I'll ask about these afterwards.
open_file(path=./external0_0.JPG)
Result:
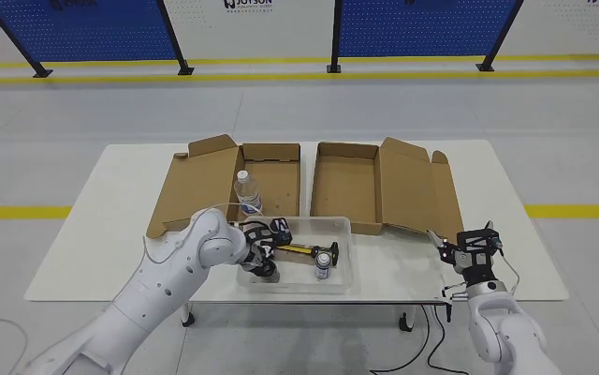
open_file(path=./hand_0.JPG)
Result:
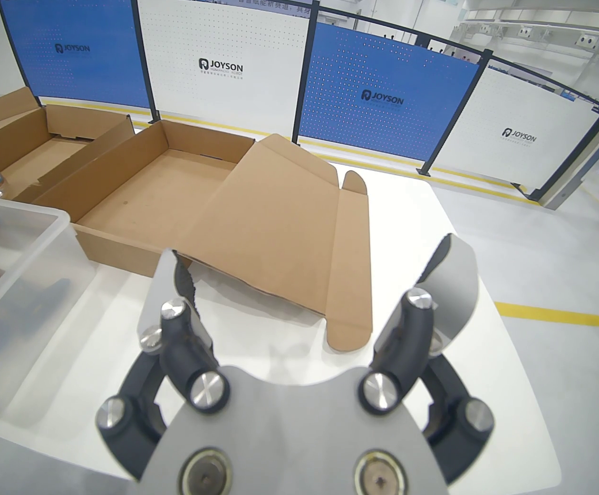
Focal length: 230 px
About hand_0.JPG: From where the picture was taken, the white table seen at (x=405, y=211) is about 0.49 m away.
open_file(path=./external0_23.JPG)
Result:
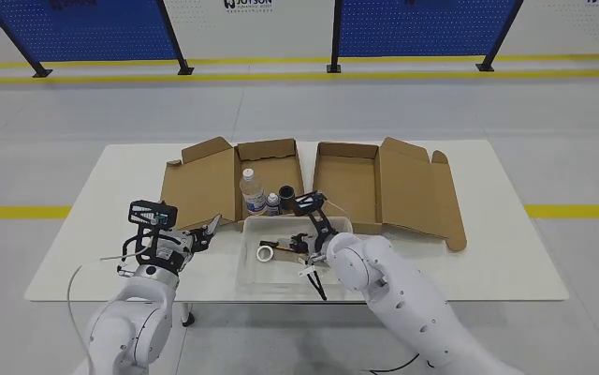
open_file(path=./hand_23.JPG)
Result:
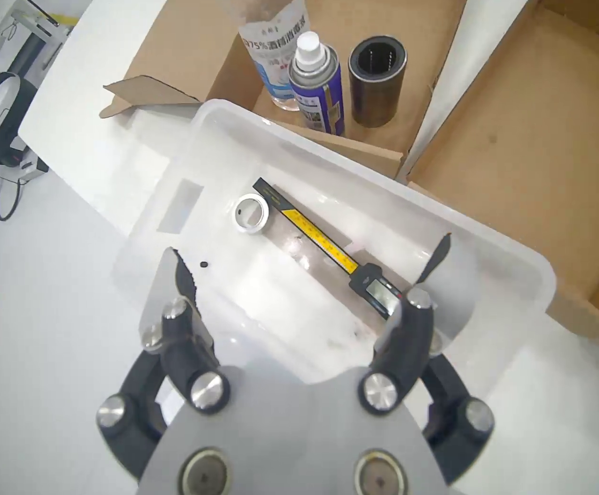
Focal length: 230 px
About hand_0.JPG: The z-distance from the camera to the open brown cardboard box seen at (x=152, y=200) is 0.39 m.
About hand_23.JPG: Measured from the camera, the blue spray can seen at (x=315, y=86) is 0.18 m away.
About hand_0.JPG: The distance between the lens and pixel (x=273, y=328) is 0.28 m.
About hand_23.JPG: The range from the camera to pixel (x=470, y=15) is 0.23 m.
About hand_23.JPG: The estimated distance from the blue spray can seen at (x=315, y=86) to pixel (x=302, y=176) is 0.10 m.
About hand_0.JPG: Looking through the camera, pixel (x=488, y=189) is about 2.43 m away.
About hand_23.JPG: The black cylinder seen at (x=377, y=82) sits 0.19 m from the camera.
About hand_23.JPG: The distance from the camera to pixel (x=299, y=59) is 0.17 m.
